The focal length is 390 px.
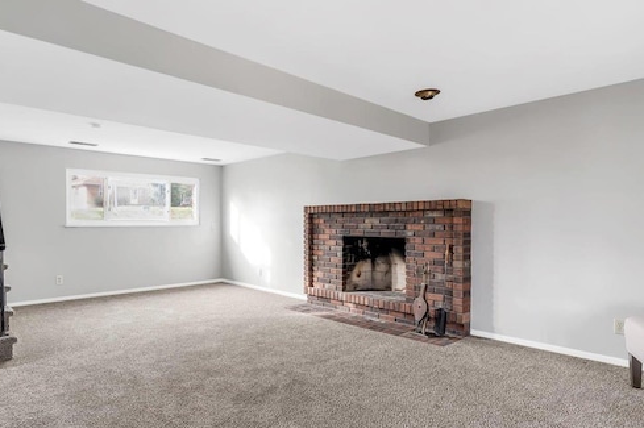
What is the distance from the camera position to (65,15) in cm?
188

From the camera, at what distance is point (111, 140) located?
16.2 feet

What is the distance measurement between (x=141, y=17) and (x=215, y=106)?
827mm

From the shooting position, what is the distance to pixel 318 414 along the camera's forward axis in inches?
90.2

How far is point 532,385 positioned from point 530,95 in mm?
2398

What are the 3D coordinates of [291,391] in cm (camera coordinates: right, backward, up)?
(-21, -258, -120)

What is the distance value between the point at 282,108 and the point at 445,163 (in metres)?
2.14

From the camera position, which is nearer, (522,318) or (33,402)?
(33,402)

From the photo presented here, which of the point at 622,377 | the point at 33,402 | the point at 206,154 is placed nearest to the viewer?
the point at 33,402

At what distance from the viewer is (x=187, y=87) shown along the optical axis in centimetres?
249

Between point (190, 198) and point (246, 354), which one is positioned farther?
point (190, 198)

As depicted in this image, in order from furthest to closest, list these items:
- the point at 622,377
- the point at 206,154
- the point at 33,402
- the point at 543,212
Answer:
the point at 206,154
the point at 543,212
the point at 622,377
the point at 33,402

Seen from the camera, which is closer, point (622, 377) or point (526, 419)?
point (526, 419)

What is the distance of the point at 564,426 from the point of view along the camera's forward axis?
231cm

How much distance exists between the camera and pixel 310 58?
272 cm

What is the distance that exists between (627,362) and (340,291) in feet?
9.43

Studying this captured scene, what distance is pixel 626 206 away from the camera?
11.0 ft

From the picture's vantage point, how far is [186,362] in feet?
10.0

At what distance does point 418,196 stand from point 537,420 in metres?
2.59

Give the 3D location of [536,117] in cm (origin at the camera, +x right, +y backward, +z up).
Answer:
(193, -379, 87)

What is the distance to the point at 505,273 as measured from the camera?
3.92m

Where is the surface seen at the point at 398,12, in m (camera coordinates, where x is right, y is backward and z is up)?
(0.40, -2.20, 1.08)

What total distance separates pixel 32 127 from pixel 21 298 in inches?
92.4
